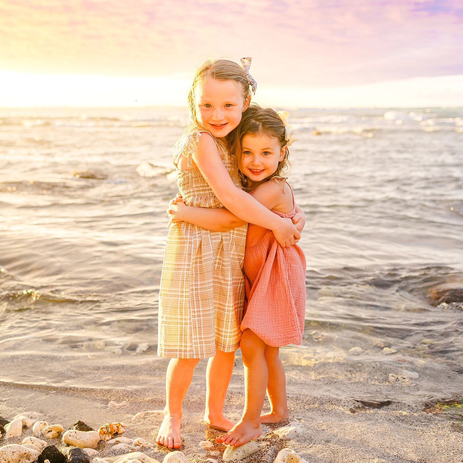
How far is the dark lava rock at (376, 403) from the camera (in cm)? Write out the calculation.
Endpoints: (355, 401), (392, 401)
Physical size ≈ 22.9 cm
Size in pixels = 392 − 355 = 37 px
Focal length ≈ 490 px
Depth = focal length × physical size ÷ size in pixels = 490 × 22.9 ÷ 37 = 303.3 cm
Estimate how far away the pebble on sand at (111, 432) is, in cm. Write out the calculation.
Endpoints: (100, 438), (125, 425)
Physical size ≈ 14.7 cm
Size in pixels = √((125 − 100)² + (438 − 425)²) = 28 px
Depth = focal length × physical size ÷ size in pixels = 490 × 14.7 ÷ 28 = 257.2 cm
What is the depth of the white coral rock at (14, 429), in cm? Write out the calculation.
Endpoints: (15, 418), (15, 436)
Physical size ≈ 9.0 cm
Size in pixels = 436 − 418 = 18 px
Depth = focal length × physical size ÷ size in pixels = 490 × 9.0 ÷ 18 = 245.0 cm
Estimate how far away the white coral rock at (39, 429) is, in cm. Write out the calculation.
Endpoints: (44, 420), (33, 435)
Physical size ≈ 9.6 cm
Size in pixels = √((44 − 33)² + (435 − 420)²) = 19 px
Depth = focal length × physical size ÷ size in pixels = 490 × 9.6 ÷ 19 = 247.6 cm
